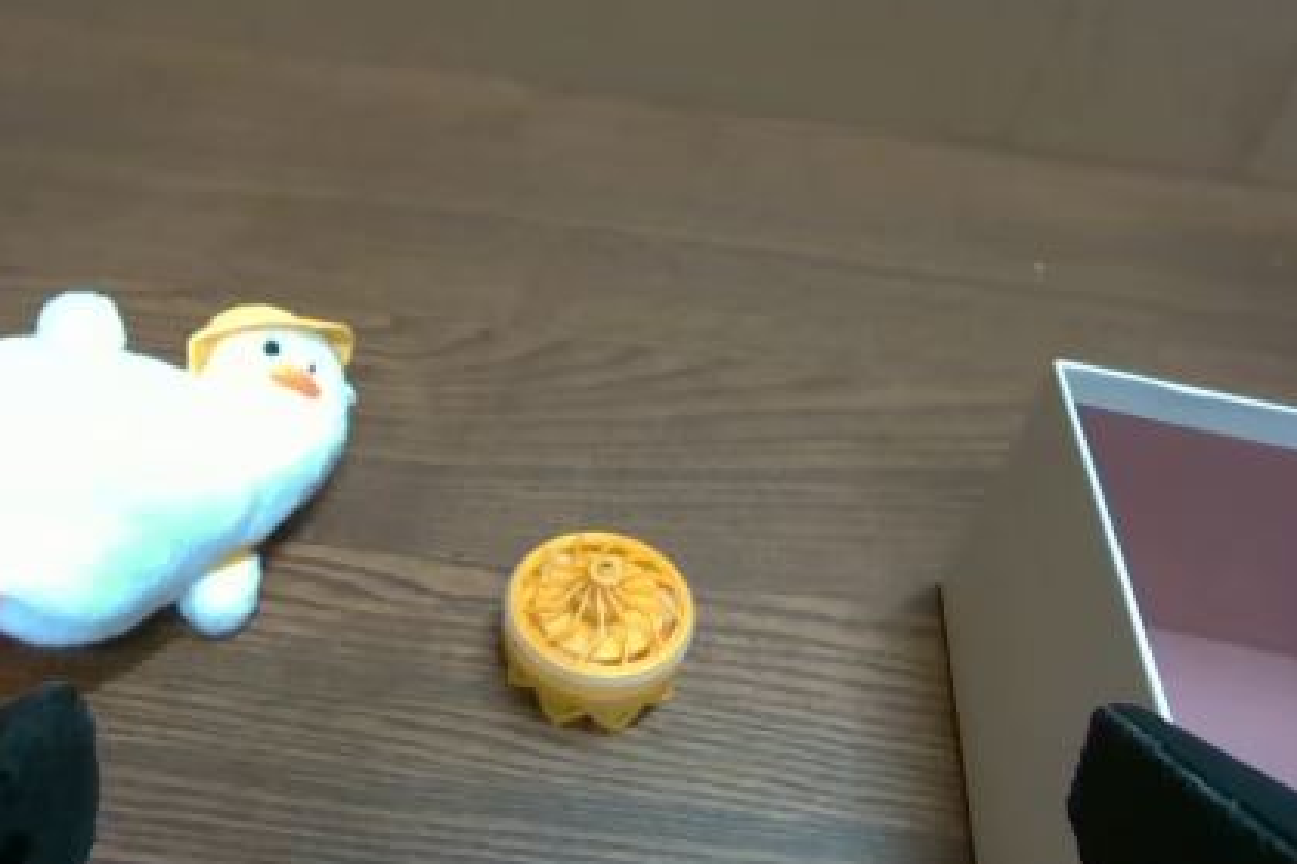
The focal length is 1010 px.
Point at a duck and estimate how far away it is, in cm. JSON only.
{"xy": [82, 475], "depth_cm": 23.6}
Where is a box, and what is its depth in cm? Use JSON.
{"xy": [1218, 534], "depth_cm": 29.1}
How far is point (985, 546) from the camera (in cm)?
29.0
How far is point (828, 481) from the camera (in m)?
0.358
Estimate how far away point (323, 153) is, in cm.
50.0
